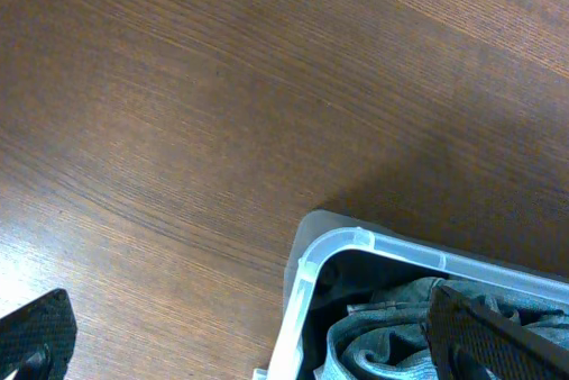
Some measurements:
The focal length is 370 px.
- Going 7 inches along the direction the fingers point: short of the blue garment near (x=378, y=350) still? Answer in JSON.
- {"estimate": false}
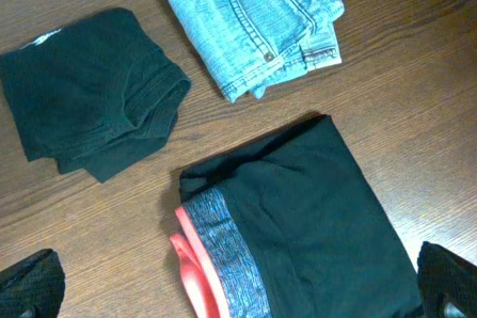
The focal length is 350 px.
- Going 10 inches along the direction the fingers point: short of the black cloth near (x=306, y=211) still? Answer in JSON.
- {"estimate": false}
